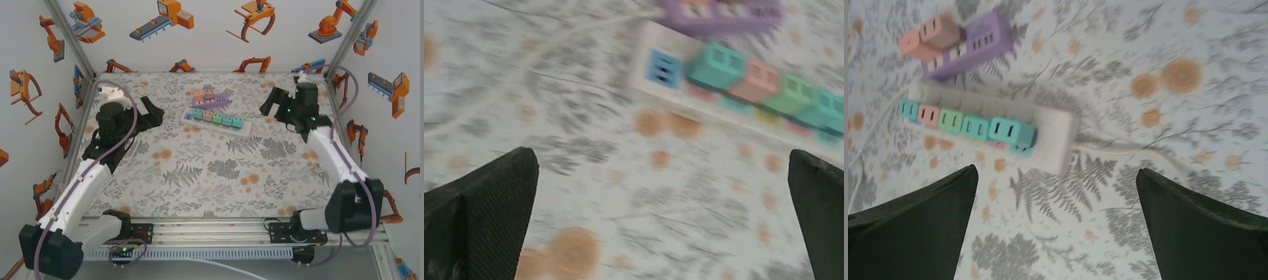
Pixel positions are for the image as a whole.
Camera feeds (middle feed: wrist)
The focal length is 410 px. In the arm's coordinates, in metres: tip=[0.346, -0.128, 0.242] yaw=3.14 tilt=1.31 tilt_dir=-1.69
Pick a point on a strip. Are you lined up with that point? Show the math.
Strip: pixel (660, 48)
Where the gripper would land, going straight down: (552, 227)
Offset right in the picture: about 0.082 m
Offset up in the picture: about 0.174 m
Picture right, in the arm's axes = (cos(yaw), sin(yaw)) = (cos(3.14), sin(3.14)) = (-1.000, 0.002)
Picture up, in the arm's axes = (-sin(yaw), cos(yaw)) = (-0.002, -1.000)
Move = offset right * picture right + offset up * picture up = 0.082 * (-1.000, 0.002) + 0.174 * (-0.002, -1.000) = (-0.082, -0.174) m
Goal = tip + move = (0.346, -0.128) + (-0.082, -0.174) = (0.264, -0.302) m
Distance to move = sqrt((-0.082)^2 + (-0.174)^2) = 0.192 m
Lined up (within 0.02 m)? 0.192 >= 0.02, so no
